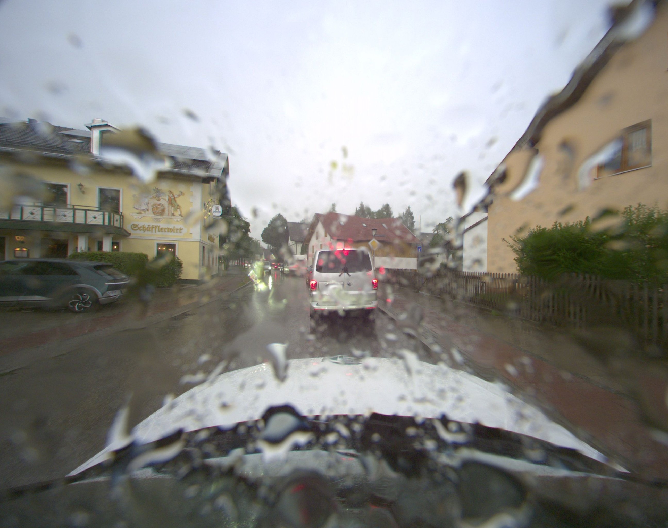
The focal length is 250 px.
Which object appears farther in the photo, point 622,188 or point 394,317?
point 622,188

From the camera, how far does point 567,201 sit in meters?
8.14

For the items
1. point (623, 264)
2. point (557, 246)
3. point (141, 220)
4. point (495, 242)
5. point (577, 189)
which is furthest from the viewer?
point (141, 220)

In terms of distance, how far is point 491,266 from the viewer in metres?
10.7

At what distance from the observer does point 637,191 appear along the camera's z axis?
666cm

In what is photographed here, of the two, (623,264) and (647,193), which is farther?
(647,193)

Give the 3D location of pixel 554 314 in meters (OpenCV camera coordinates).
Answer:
(4.31, 1.02, 4.99)

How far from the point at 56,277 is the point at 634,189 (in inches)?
655

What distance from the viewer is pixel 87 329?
621 centimetres

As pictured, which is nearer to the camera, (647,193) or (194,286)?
(647,193)

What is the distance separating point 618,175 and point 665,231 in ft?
17.5

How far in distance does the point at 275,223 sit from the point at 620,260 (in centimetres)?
8055

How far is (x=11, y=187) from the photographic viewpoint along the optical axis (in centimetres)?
1277

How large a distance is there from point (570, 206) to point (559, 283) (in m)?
4.93

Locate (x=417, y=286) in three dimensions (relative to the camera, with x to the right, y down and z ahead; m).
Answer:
(3.71, 1.12, 11.82)

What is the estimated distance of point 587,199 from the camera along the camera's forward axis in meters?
7.66

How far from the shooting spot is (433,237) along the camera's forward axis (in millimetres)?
30124

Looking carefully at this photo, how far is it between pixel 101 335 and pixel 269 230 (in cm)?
7600

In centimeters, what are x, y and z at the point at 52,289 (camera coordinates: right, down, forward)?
(-849, 79, 742)

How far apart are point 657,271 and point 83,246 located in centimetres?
2001

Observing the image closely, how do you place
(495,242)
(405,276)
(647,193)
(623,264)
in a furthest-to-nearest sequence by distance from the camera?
(405,276) → (495,242) → (647,193) → (623,264)

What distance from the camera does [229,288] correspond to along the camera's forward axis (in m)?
15.5

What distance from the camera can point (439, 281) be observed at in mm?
9736
